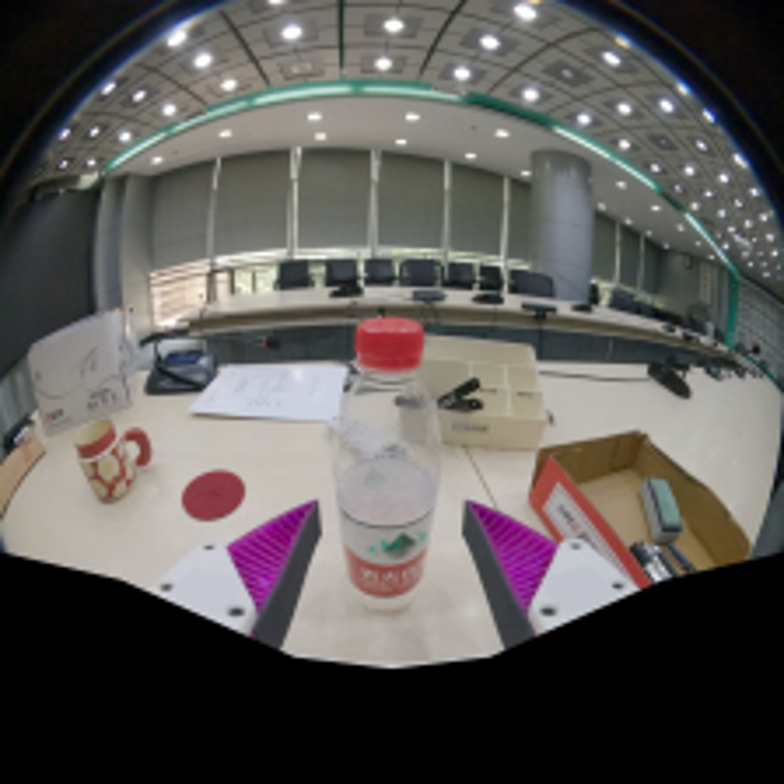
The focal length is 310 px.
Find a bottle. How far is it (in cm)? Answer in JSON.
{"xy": [386, 435], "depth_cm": 14.4}
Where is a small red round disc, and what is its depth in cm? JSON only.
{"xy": [215, 495], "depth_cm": 31.7}
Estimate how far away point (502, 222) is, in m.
5.239
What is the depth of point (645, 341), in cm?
209.7
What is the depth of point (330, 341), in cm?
195.7
